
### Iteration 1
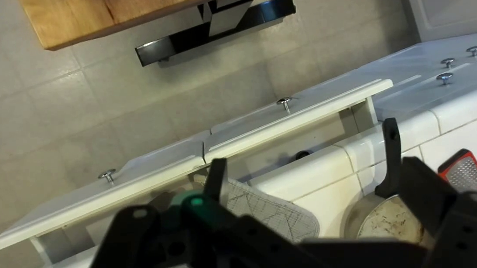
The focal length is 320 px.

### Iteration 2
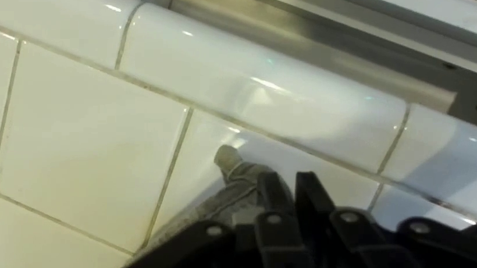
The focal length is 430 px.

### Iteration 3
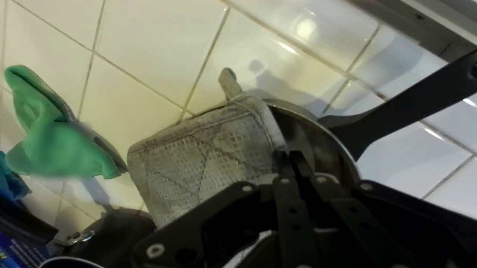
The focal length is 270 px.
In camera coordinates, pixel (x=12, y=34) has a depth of thirty-one centimetres.
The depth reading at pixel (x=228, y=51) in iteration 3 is twenty-four centimetres.
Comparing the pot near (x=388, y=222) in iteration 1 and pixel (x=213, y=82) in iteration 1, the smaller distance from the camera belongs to the pot near (x=388, y=222) in iteration 1.
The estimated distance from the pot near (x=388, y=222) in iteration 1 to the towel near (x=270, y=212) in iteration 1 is twenty centimetres.
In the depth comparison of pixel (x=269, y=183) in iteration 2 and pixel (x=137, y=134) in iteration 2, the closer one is pixel (x=269, y=183) in iteration 2.
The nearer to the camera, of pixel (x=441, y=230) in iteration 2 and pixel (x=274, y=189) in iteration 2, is pixel (x=441, y=230) in iteration 2.
